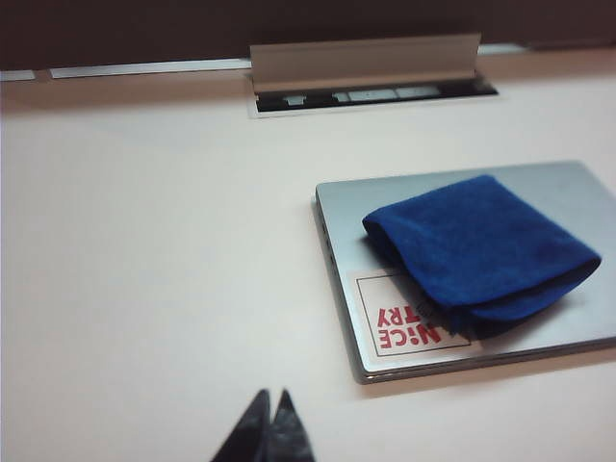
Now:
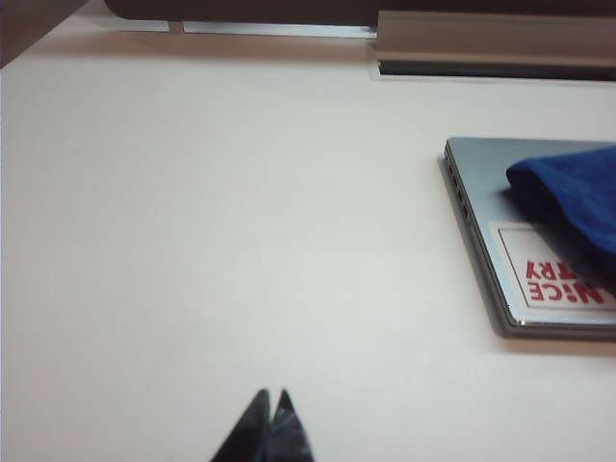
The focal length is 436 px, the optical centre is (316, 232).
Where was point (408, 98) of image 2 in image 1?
[284, 137]
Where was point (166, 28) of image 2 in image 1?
[32, 76]
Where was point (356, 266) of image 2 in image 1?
[234, 334]
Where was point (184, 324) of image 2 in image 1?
[68, 428]
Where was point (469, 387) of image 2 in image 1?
[331, 441]
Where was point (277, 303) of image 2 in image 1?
[159, 388]
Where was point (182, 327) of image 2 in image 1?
[66, 432]
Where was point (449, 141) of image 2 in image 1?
[317, 187]
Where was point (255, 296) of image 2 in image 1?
[137, 385]
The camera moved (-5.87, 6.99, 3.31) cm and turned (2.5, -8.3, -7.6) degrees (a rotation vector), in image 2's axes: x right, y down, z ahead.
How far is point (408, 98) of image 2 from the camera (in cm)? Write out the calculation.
Match in image 1: (284, 137)
Lens distortion: small
Corrected for the turn = (284, 137) rotated by (-2.5, 8.3, 7.6) degrees = (359, 157)
Disparity in y = 157 - 98 = 59 px
Pixels from centre = 157 - 232 = -75 px
Depth = (focal length * move down - pixels from centre * move ahead) / disparity = (436 * 6.99 - (-75) * 3.31) / 59 = (3047.64 - (-248.25)) / 59 = 3295.89 / 59 = 55.9 cm
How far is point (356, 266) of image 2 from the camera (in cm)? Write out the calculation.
Match in image 1: (234, 334)
Lens distortion: small
Corrected for the turn = (234, 334) rotated by (-2.5, 8.3, 7.6) degrees = (284, 345)
Disparity in y = 345 - 266 = 79 px
Pixels from centre = 345 - 232 = 113 px
Depth = (focal length * move down - pixels from centre * move ahead) / disparity = (436 * 6.99 - 113 * 3.31) / 79 = (3047.64 - 374.03) / 79 = 2673.61 / 79 = 33.8 cm
